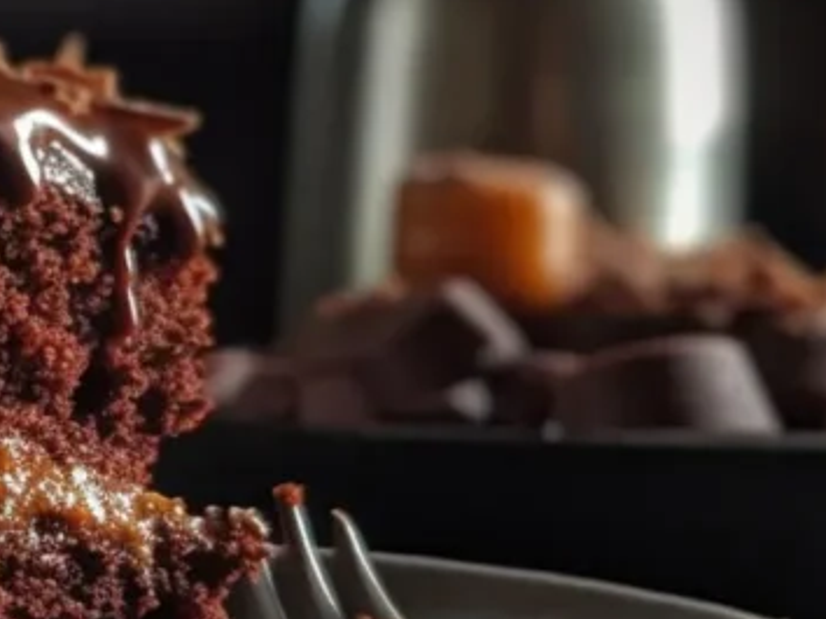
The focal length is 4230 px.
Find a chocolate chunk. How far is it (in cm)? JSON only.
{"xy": [668, 388], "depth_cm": 57.3}
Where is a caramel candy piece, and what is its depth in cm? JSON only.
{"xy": [495, 227], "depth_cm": 69.9}
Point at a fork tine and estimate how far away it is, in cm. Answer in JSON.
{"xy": [379, 594], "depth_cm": 48.6}
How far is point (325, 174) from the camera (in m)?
0.842
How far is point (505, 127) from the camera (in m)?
0.814
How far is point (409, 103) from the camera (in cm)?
82.8
